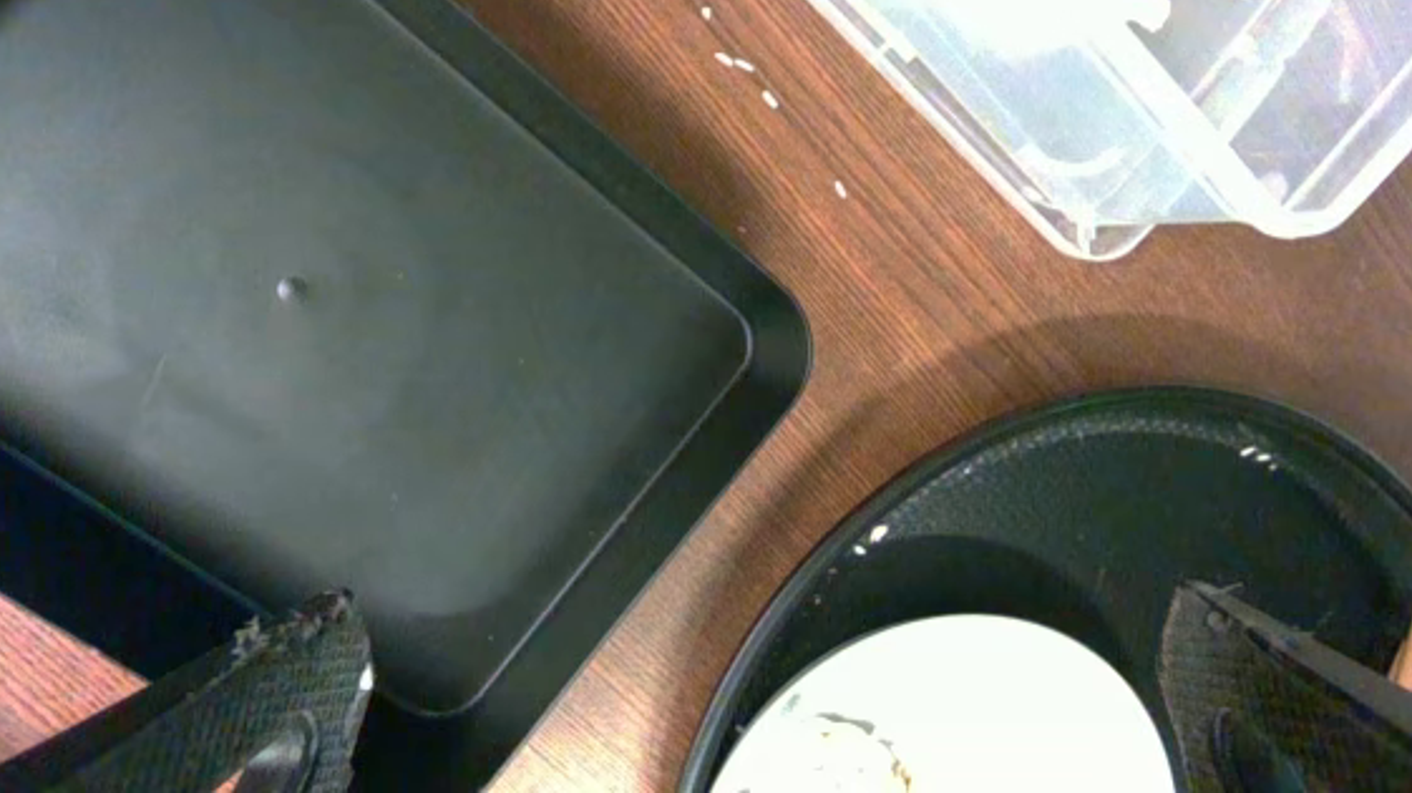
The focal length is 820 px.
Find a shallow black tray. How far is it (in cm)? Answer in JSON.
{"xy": [449, 429], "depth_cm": 25.9}
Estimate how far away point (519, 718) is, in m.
0.246
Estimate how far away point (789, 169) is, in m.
0.284
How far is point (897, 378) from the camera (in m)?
0.296
